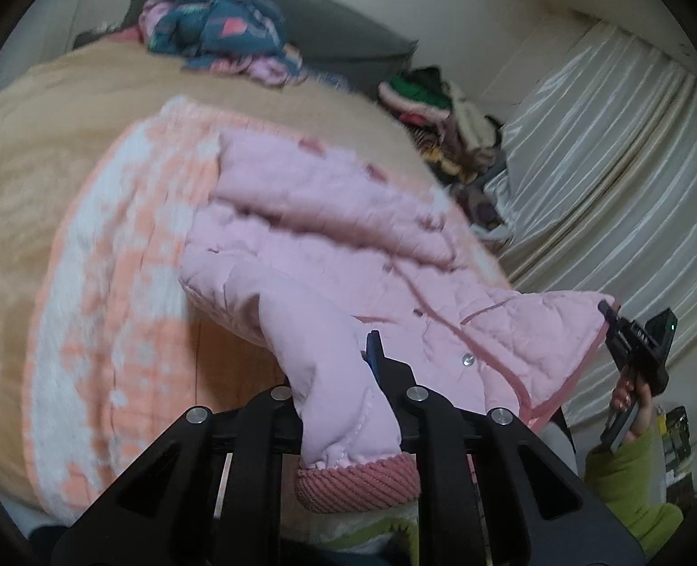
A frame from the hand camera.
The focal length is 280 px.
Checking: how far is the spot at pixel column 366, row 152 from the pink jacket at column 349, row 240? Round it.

Estimated: 0.56 m.

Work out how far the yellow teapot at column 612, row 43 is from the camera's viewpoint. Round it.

I'd need a view that shows the yellow teapot, and this one doesn't.

